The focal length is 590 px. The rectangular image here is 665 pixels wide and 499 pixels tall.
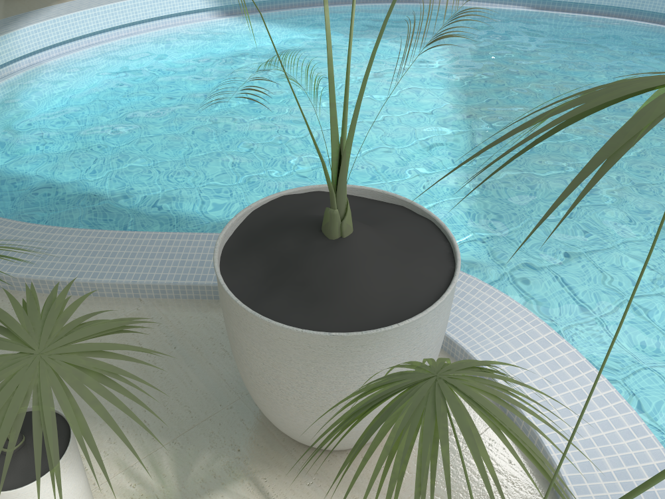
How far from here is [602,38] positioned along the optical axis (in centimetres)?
593

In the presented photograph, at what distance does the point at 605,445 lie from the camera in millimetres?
1762

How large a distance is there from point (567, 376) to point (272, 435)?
3.27 ft

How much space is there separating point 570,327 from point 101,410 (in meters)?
2.17

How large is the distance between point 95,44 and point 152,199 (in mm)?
2919

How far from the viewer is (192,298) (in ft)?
7.79

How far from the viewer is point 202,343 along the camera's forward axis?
7.17 feet

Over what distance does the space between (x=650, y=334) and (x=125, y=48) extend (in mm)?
4951

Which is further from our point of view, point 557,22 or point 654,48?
point 557,22

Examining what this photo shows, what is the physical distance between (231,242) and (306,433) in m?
0.57

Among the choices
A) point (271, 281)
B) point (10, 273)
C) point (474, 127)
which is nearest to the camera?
point (271, 281)

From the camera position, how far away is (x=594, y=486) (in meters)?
1.66

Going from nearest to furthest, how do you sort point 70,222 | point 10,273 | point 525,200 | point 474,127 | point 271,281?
point 271,281 → point 10,273 → point 70,222 → point 525,200 → point 474,127

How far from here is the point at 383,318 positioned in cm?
141

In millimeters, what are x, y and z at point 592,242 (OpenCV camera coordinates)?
(1394, -36, 3148)

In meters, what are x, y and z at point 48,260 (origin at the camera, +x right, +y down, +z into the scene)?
(-1.17, 0.05, 2.43)

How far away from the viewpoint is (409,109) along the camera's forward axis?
449cm

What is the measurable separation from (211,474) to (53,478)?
0.80 metres

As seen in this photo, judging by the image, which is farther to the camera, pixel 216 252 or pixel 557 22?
pixel 557 22

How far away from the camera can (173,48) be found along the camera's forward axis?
217 inches

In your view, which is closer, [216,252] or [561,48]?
[216,252]

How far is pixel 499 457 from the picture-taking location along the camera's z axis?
1.82 metres

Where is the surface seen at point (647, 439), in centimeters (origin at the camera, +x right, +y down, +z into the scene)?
(95, 58, 178)
